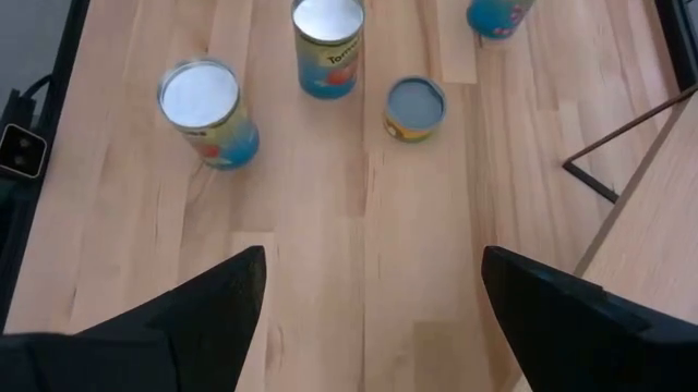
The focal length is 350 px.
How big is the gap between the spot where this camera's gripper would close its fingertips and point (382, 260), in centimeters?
25.5

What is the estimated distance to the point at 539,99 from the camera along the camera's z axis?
16.56 inches

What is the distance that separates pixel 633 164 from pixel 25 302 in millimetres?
648

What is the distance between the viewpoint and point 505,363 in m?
0.338

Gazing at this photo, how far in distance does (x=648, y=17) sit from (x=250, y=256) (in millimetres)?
612

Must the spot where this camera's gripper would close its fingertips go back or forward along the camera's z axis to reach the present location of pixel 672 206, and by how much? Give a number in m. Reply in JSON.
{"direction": "forward", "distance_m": 0.124}

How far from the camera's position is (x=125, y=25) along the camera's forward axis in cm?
42.2

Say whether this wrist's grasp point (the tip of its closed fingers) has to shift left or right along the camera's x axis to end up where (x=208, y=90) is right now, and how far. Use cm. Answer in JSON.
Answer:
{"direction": "left", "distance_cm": 12.7}

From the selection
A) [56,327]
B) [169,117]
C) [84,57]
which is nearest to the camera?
[169,117]

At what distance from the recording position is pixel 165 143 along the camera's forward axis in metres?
0.383

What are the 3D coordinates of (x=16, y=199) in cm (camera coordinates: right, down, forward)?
(-33.3, 0.1, 35.5)

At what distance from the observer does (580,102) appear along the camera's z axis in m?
0.422

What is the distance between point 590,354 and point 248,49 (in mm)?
441

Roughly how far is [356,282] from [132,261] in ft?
0.726

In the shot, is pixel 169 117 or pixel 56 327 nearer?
pixel 169 117

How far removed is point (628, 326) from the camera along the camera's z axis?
0.061 metres

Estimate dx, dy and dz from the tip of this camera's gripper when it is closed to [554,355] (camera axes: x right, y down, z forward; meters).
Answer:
(0.035, 0.016, -0.032)

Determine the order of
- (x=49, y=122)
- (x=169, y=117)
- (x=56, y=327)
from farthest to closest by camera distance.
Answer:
(x=49, y=122), (x=56, y=327), (x=169, y=117)

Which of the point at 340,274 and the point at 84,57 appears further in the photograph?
the point at 84,57

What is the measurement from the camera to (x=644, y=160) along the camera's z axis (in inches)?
9.78

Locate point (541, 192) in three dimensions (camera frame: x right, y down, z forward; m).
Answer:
(0.213, -0.008, 0.388)

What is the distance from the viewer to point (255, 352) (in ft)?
1.085

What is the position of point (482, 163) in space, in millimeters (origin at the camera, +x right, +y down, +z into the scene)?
(150, -39, 394)

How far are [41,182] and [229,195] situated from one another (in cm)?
19.3

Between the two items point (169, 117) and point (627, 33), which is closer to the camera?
point (169, 117)

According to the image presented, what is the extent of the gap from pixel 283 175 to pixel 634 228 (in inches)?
11.77

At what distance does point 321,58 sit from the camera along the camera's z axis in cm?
33.8
